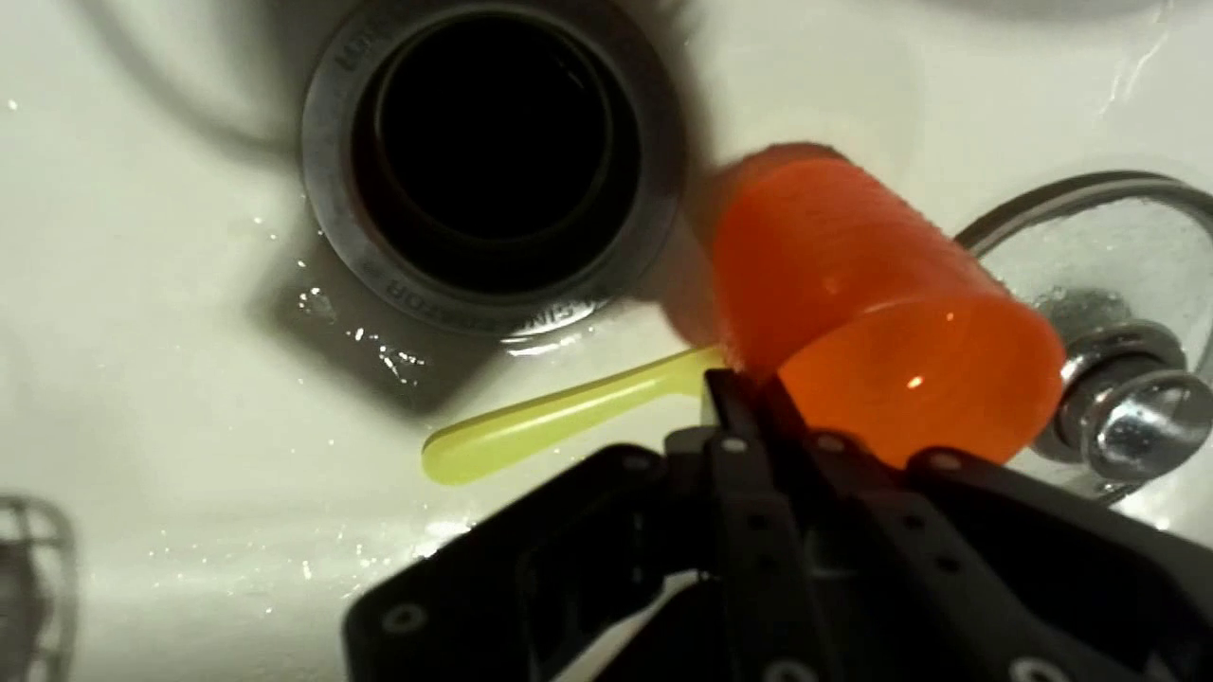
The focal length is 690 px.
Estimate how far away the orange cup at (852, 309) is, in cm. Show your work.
Physical size ≈ 9.9 cm
Edge pixels: (725, 211), (1024, 444)
Apparent size = √((1024 − 725)² + (444 − 211)²) = 379 px
Distance from the camera = focal length × physical size ÷ apparent size = 690 × 9.9 ÷ 379 = 18.0 cm
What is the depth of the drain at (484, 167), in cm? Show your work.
Physical size ≈ 11.2 cm
Edge pixels: (304, 167), (683, 167)
Apparent size = 683 − 304 = 379 px
Distance from the camera = focal length × physical size ÷ apparent size = 690 × 11.2 ÷ 379 = 20.4 cm
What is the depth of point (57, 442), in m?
0.217
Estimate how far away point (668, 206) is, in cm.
22.5
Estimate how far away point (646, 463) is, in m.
0.119
